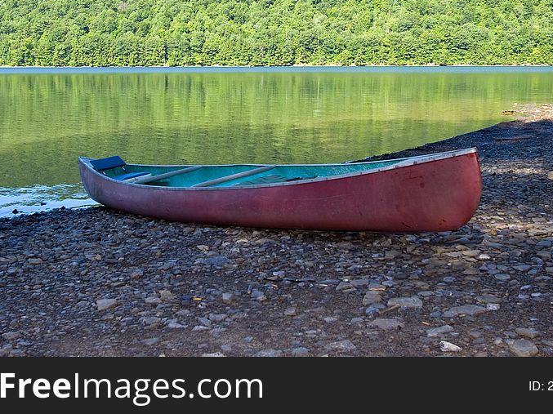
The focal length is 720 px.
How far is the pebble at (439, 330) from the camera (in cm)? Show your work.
Edge pixels: (426, 334), (453, 329)
Actual span ≈ 25.6 cm
Apparent span = √((453 − 426)² + (334 − 329)²) = 27 px
Depth = focal length × actual span / apparent span = 720 × 25.6 / 27 = 682.7 cm
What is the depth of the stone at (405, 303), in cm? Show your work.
Edge pixels: (387, 303), (422, 303)
Actual span ≈ 36.6 cm
Apparent span = 422 − 387 = 35 px
Depth = focal length × actual span / apparent span = 720 × 36.6 / 35 = 752.9 cm
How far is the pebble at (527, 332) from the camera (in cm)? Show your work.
Edge pixels: (514, 332), (539, 333)
Actual span ≈ 21.8 cm
Apparent span = √((539 − 514)² + (333 − 332)²) = 25 px
Depth = focal length × actual span / apparent span = 720 × 21.8 / 25 = 627.8 cm
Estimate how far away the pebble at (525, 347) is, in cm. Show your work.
Edge pixels: (508, 348), (537, 348)
Actual span ≈ 25.2 cm
Apparent span = 537 − 508 = 29 px
Depth = focal length × actual span / apparent span = 720 × 25.2 / 29 = 625.7 cm
